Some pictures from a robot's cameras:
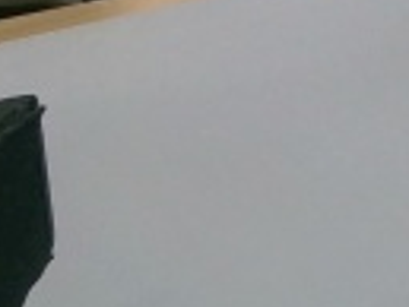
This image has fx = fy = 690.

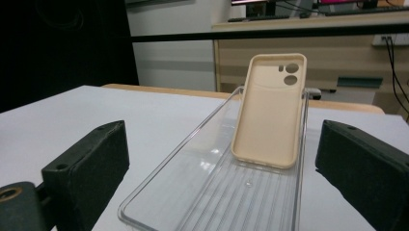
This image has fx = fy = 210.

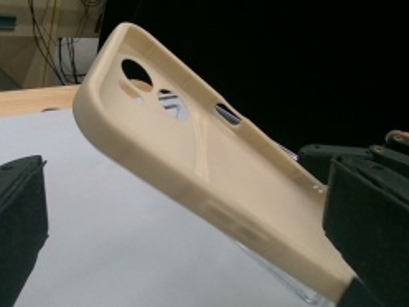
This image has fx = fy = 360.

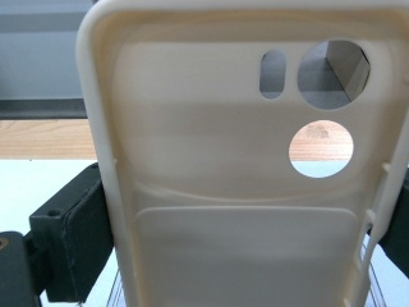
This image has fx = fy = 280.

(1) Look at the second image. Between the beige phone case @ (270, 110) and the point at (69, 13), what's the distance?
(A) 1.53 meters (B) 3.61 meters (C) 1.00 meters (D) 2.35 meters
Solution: A
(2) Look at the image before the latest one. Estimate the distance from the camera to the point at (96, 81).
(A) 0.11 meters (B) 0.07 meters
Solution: A
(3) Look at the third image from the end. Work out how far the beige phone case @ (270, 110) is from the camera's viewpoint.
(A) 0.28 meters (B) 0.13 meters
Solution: A
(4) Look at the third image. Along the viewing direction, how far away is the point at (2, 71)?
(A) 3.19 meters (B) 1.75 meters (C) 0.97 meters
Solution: B
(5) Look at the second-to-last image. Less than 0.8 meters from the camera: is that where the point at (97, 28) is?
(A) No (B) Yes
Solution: A
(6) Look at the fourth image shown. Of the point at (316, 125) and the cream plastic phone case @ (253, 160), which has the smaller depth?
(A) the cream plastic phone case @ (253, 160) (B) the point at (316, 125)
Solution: A
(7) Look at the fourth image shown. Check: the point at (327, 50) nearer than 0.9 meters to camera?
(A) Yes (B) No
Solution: B
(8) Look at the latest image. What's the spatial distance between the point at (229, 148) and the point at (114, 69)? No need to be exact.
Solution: 0.03 meters
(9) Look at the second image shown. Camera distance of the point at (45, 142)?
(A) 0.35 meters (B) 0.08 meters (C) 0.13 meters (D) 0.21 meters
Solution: A
